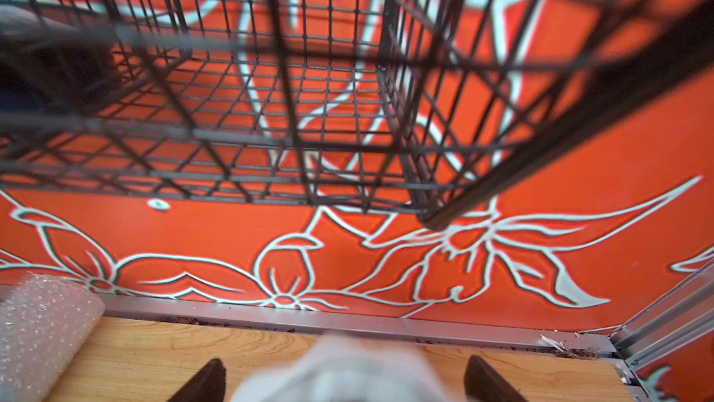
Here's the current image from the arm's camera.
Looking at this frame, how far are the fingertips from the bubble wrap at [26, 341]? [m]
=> 0.320 metres
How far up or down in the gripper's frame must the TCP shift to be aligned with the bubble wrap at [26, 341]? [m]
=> down: 0.110 metres
